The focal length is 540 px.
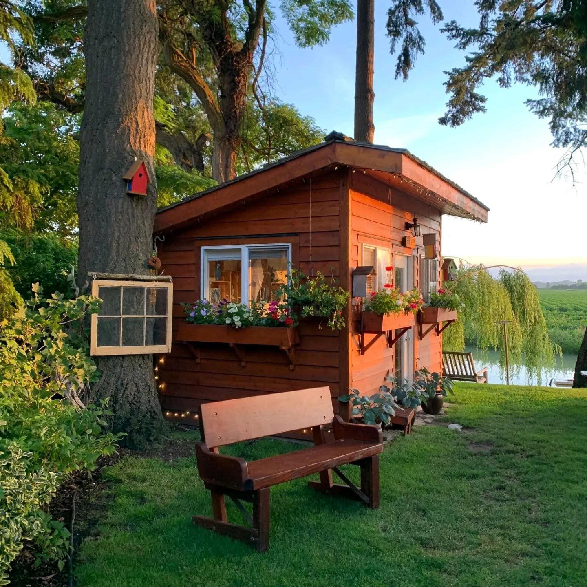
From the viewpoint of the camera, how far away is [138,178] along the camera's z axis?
5914mm

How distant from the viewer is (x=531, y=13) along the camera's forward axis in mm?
10125

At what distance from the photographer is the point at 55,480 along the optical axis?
9.42 ft

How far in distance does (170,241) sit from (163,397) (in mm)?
2020

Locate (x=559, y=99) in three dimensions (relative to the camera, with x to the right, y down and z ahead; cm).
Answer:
(494, -361, 999)

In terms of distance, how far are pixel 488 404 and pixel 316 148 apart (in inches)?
191

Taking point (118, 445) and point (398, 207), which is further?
point (398, 207)

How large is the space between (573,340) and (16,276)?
22.2 metres

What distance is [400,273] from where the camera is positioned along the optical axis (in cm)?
761

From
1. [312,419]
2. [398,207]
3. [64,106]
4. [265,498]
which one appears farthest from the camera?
[64,106]

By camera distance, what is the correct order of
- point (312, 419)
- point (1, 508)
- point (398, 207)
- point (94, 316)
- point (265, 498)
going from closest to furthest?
1. point (1, 508)
2. point (265, 498)
3. point (312, 419)
4. point (94, 316)
5. point (398, 207)

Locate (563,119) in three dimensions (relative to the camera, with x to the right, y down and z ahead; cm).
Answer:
(544, -351, 1082)

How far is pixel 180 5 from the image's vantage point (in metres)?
11.2

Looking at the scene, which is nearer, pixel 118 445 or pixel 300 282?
pixel 118 445

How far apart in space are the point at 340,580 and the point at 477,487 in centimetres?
195

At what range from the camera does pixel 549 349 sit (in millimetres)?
13031

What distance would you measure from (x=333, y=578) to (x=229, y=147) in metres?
10.5

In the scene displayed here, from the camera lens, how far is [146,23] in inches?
243

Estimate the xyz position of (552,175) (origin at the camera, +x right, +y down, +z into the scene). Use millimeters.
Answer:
(4639, -2117, 9633)

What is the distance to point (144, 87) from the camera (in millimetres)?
6137

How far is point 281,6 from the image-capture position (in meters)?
14.3

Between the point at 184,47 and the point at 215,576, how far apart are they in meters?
12.0

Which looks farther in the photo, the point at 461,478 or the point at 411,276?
the point at 411,276
